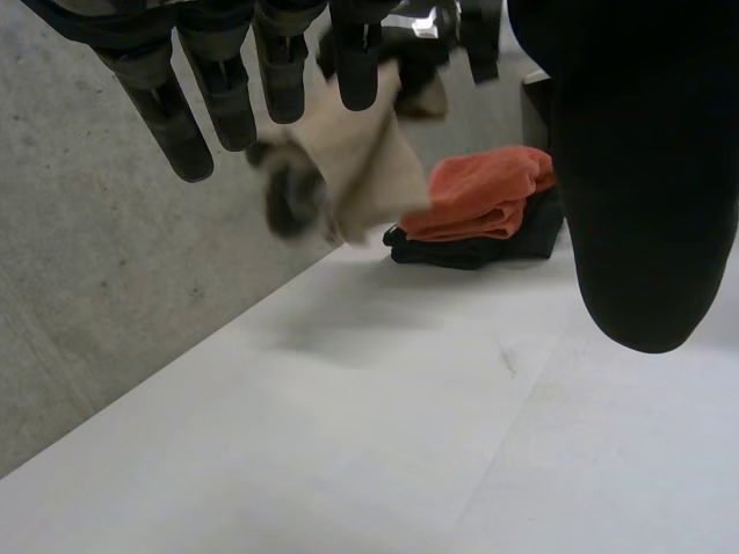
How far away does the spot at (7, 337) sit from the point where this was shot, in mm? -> 555
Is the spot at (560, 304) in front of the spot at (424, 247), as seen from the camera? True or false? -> true
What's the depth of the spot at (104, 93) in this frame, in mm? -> 631
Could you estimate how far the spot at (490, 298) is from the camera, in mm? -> 553
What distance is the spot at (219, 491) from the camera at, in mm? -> 400
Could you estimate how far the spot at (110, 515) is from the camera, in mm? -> 421
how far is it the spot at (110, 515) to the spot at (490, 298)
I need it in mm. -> 455
